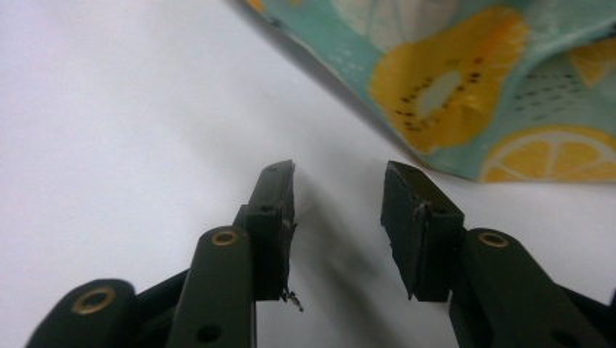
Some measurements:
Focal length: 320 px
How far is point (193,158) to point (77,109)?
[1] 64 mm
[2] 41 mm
[1]
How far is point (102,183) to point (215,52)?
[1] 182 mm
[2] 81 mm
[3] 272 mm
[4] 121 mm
[2]
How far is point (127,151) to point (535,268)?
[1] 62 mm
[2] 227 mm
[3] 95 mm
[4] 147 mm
[4]
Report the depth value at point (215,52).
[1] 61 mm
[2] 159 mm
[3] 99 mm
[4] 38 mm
[2]
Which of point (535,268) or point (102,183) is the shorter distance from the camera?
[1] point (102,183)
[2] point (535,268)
[2]
